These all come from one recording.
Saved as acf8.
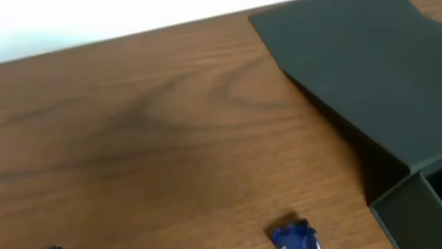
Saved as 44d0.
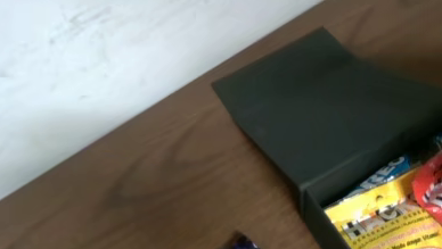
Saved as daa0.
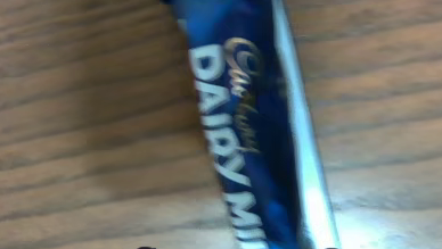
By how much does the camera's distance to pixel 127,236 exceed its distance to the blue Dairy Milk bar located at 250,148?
37 millimeters

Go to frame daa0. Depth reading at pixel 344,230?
134 millimeters

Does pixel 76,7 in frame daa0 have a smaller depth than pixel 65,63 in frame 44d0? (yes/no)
Yes

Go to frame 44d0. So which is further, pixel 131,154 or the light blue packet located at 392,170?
Pixel 131,154

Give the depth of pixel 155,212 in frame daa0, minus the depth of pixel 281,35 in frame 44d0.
-455 millimeters

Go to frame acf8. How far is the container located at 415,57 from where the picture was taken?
377 millimeters

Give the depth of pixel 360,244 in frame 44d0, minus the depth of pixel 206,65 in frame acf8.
-54 millimeters

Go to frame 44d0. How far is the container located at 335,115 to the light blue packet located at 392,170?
87 millimeters

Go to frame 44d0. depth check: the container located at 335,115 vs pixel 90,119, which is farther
Pixel 90,119

